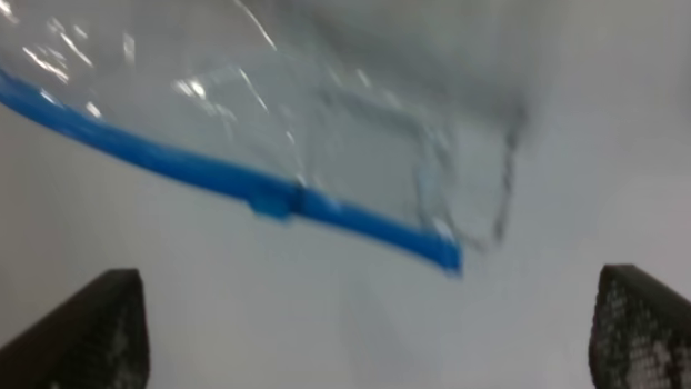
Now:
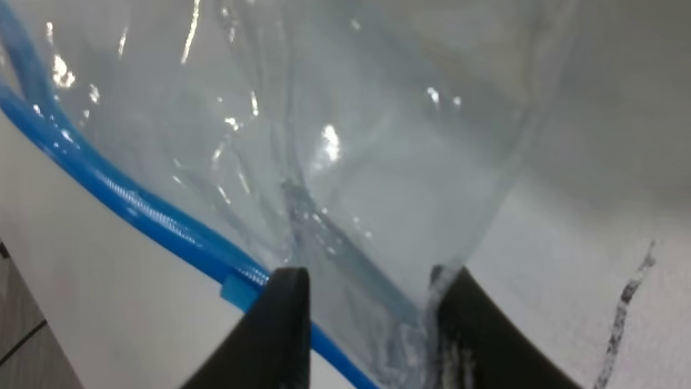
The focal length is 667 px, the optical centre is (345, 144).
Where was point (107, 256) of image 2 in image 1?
[54, 242]
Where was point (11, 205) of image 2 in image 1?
out of view
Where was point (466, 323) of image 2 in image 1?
on the gripper
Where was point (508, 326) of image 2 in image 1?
on the gripper
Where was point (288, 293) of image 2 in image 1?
on the gripper
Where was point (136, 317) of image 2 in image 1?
hidden
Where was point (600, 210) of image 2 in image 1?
[484, 83]
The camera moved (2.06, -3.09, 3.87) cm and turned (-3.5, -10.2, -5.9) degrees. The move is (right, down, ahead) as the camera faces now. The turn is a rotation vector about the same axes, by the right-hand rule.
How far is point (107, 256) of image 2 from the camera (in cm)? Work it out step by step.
Same point in image 1: (54, 242)
Lens distortion: small
Without the rotation = (54, 242) rotated by (3.5, 10.2, 5.9) degrees = (182, 174)
Shift in y = 174 − 256 = -82 px
Pixels from centre = 174 − 144 = 30 px
Depth = (focal length × move down − pixels from centre × move ahead) / shift = (667 × (-3.09) − 30 × 3.87) / (-82) = (-2061.03 − 116.1) / (-82) = -2177.13 / (-82) = 26.6 cm
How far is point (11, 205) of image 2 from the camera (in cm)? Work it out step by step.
Same point in image 1: out of view, so can't triangulate
Depth ≈ 33.9 cm
